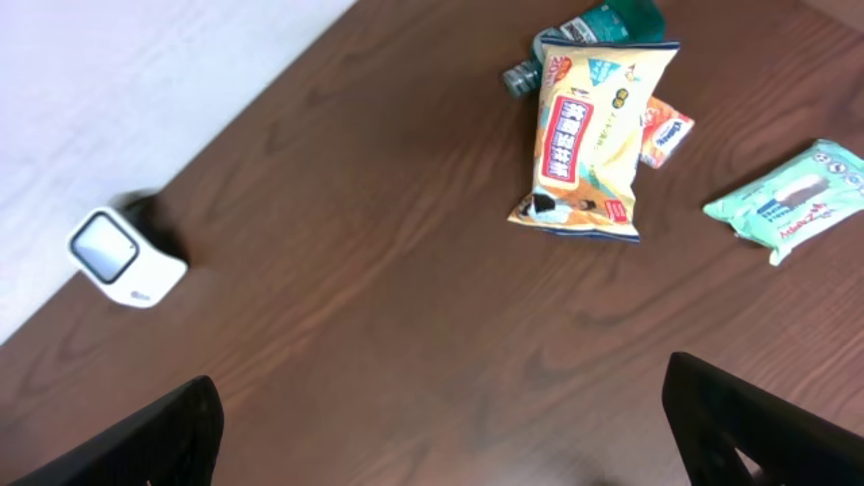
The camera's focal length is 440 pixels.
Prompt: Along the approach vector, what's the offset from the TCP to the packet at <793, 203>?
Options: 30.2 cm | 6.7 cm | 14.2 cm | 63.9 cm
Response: 30.2 cm

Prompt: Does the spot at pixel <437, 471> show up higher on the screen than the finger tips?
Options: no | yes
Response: no

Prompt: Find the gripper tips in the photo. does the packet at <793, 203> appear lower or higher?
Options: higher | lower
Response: higher

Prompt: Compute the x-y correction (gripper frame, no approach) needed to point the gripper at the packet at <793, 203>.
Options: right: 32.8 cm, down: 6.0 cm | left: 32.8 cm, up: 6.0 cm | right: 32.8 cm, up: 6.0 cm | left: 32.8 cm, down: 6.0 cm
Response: right: 32.8 cm, down: 6.0 cm

